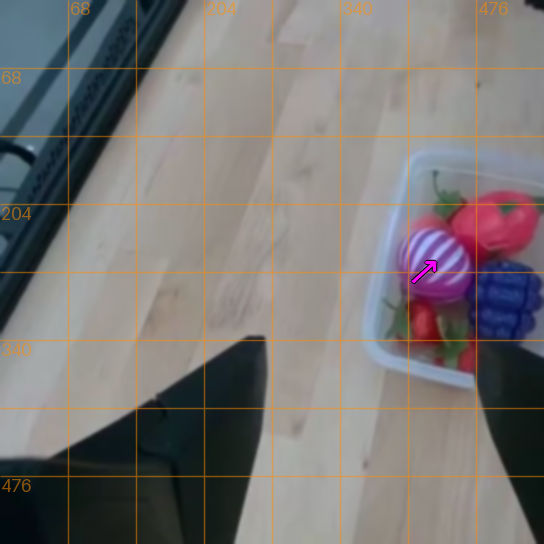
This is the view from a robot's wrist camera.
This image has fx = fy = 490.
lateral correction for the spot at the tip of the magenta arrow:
right: 58 millimetres
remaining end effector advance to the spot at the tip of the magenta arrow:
211 millimetres
